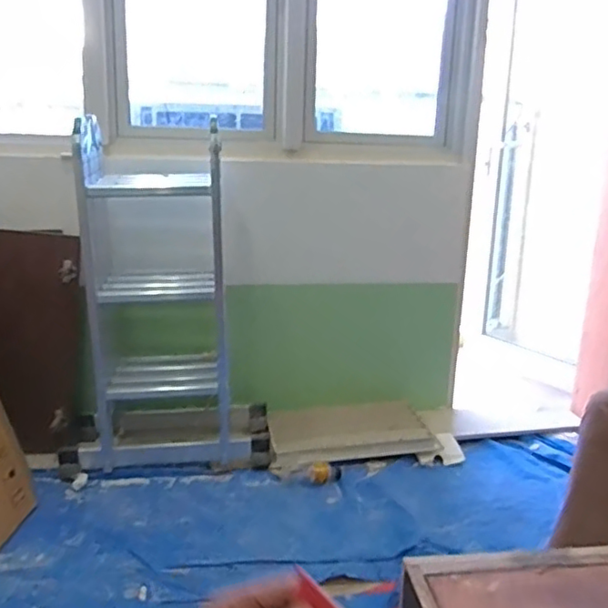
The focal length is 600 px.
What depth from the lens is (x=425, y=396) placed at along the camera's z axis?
210.6 cm

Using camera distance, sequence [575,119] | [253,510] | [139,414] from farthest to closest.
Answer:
[575,119]
[139,414]
[253,510]

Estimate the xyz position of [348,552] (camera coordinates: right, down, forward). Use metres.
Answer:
(0.101, 0.568, 1.398)

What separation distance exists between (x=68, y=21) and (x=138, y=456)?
1.779 meters

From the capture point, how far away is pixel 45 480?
1.660m

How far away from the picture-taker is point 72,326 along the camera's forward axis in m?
1.745

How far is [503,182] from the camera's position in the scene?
2620 millimetres

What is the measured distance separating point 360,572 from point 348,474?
15.55 inches

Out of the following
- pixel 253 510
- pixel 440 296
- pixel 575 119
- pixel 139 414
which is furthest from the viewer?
pixel 575 119

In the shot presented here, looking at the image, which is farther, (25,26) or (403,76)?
(25,26)

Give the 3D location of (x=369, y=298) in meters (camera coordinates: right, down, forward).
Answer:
(0.227, -0.022, 2.067)

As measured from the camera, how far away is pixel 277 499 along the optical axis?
5.248 feet

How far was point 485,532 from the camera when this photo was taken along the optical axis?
150.9 cm

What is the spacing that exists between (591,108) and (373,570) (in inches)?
83.92

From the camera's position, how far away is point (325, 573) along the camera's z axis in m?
1.341

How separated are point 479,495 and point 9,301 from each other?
1.416 metres

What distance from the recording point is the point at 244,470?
1.738 meters

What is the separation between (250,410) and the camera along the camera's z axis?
1.898 m

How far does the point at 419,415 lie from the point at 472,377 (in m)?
0.377

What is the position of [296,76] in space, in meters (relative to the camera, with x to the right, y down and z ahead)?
(-0.023, -0.682, 1.766)

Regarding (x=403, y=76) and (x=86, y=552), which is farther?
(x=403, y=76)

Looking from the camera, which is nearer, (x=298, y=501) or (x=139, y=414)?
(x=298, y=501)

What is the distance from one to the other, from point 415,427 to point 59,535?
106.0 centimetres
